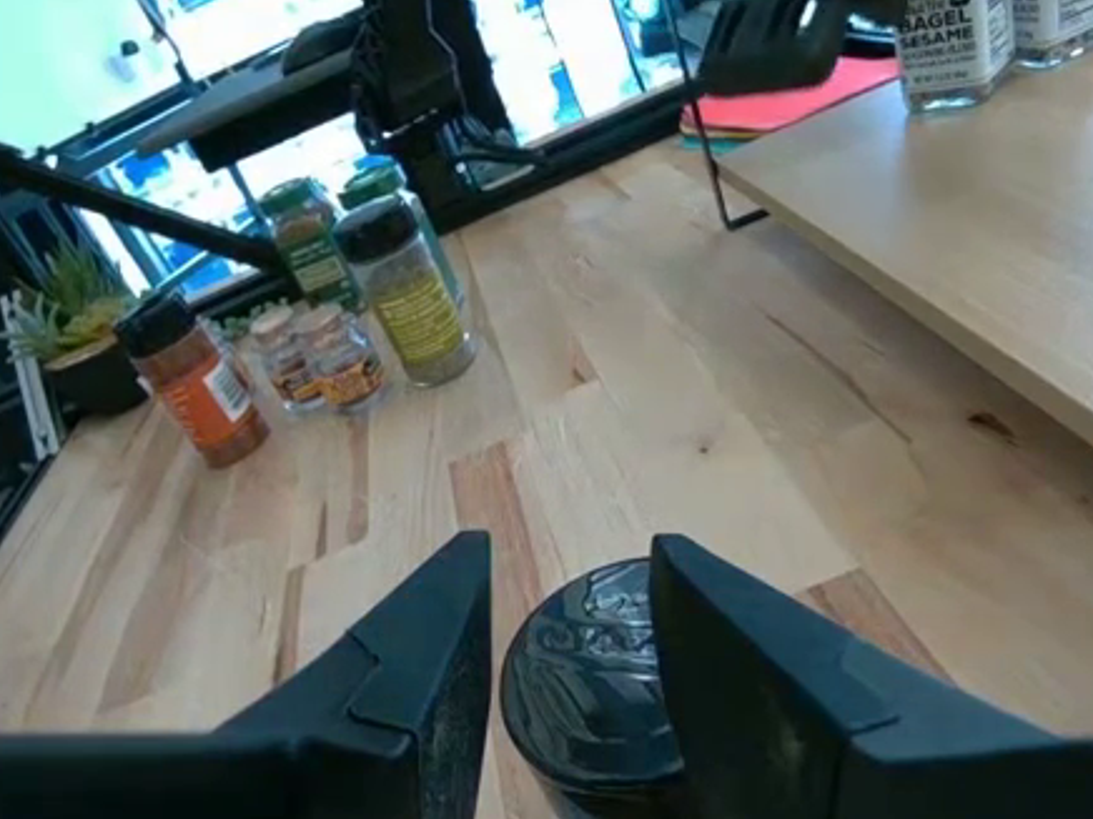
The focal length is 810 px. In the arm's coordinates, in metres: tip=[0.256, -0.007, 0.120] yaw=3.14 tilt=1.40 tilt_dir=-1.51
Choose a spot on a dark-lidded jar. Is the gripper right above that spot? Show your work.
Dark-lidded jar: pixel (597, 674)
Going straight down, the gripper lands at: (629, 687)
Error right in the picture ≈ -0.004 m
Error up in the picture ≈ 0.004 m
Picture right, in the arm's axes = (cos(yaw), sin(yaw)) = (cos(3.14), sin(3.14)) = (-1.000, 0.002)
Picture up, in the arm's axes = (-sin(yaw), cos(yaw)) = (-0.002, -1.000)
Move = error right × picture right + error up × picture up = -0.004 × (-1.000, 0.002) + 0.004 × (-0.002, -1.000) = (0.004, -0.004) m
Goal = tip + move = (0.256, -0.007) + (0.004, -0.004) = (0.260, -0.011) m
Length of the move = √(0.004² + (-0.004)²) = 0.006 m
Lined up (within 0.02 m)? 0.006 < 0.02, so yes
